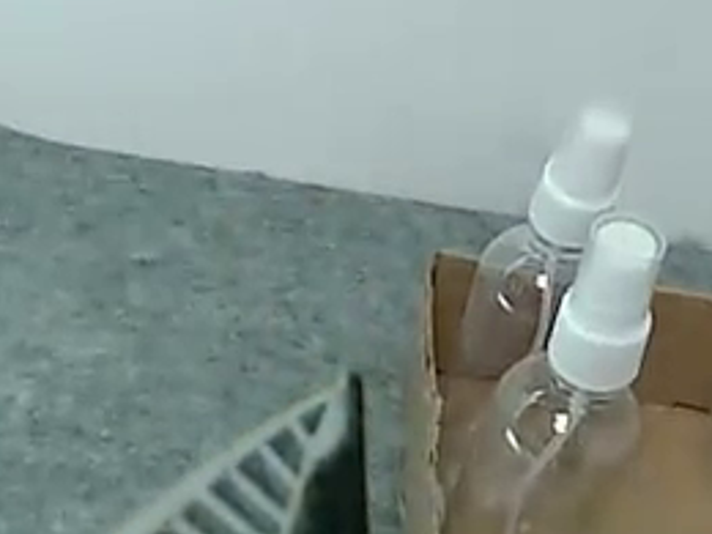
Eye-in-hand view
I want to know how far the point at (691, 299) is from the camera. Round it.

42 centimetres

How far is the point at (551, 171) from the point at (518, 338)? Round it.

7 centimetres

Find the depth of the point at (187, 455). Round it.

41 centimetres

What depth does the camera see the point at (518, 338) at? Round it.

39 centimetres

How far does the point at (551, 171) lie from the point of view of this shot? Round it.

34 centimetres

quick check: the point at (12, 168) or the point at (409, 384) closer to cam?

The point at (409, 384)

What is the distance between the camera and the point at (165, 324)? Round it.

45 centimetres

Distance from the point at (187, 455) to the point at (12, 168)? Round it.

16 centimetres

